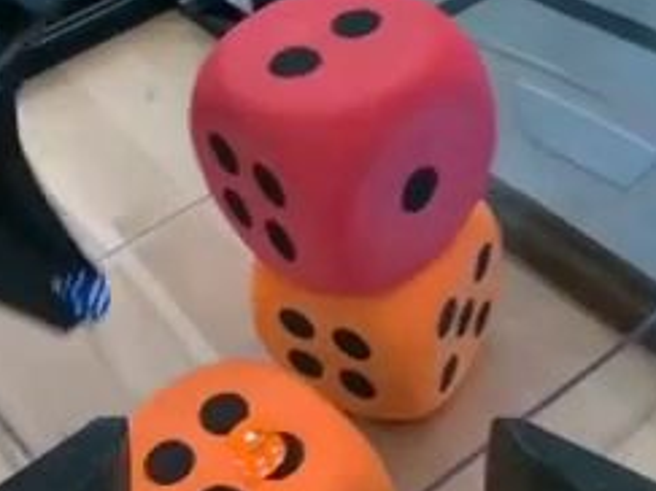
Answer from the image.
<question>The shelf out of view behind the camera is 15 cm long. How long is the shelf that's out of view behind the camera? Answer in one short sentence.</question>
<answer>The shelf is 15 cm long.</answer>
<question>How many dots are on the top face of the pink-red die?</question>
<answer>There are two dots on its top face.</answer>
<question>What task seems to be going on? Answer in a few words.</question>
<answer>Picking up or stacking dice.</answer>
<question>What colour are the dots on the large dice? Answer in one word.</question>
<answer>Black.</answer>
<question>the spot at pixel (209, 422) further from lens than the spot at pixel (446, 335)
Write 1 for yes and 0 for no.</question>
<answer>0</answer>
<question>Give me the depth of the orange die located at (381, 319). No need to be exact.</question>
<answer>Around 32cm</answer>
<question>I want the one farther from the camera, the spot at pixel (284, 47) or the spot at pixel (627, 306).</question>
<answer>The spot at pixel (627, 306)</answer>
